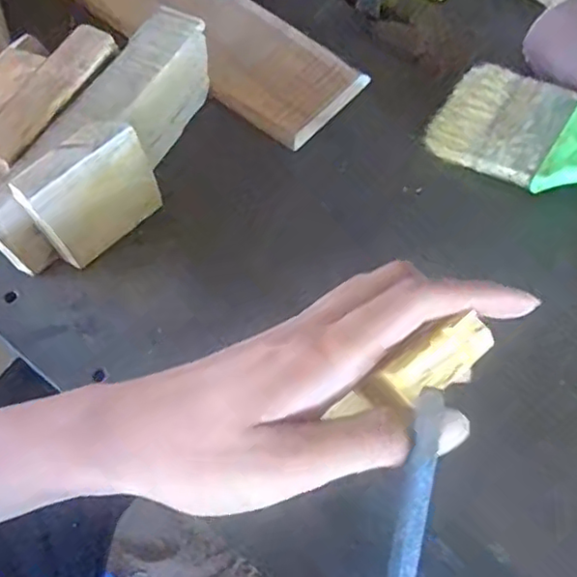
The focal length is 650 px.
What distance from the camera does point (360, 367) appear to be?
0.240 meters

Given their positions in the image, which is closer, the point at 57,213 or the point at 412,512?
the point at 412,512

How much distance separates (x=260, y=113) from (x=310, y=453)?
0.748 ft

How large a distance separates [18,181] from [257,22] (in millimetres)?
206

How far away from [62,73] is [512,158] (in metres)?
0.247

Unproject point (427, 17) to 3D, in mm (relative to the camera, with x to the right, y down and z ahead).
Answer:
(91, -181, 447)

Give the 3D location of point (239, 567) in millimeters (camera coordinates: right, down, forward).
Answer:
(-77, 423, 972)

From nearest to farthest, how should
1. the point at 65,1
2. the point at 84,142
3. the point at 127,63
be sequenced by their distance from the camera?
1. the point at 84,142
2. the point at 127,63
3. the point at 65,1

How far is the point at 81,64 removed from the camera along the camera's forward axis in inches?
13.30

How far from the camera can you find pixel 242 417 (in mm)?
230

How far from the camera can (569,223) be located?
0.370m

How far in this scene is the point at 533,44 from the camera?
401 millimetres

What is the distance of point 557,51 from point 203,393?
0.966 feet

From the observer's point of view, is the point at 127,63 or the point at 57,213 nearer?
the point at 57,213

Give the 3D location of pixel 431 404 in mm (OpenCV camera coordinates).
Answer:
(48, 40, 228)

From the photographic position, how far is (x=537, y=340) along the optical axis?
358 mm

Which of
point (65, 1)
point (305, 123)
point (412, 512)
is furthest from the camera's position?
point (65, 1)

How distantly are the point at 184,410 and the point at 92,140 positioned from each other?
14.3 centimetres

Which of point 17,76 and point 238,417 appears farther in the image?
point 17,76

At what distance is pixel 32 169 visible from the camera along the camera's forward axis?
293mm

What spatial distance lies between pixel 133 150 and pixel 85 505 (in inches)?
11.64

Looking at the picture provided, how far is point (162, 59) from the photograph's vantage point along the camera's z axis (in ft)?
1.126

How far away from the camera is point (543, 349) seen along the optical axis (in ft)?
1.162
